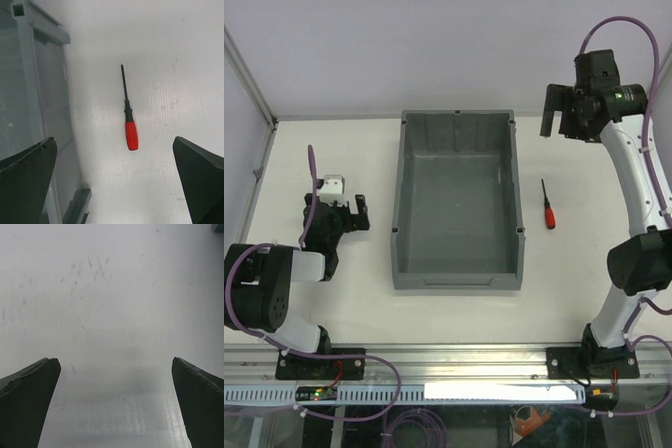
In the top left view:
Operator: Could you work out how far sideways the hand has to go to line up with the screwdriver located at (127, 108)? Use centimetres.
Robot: Maybe 2.2 cm right.
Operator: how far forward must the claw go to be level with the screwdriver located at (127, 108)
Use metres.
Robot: 0.173 m along the approach axis.
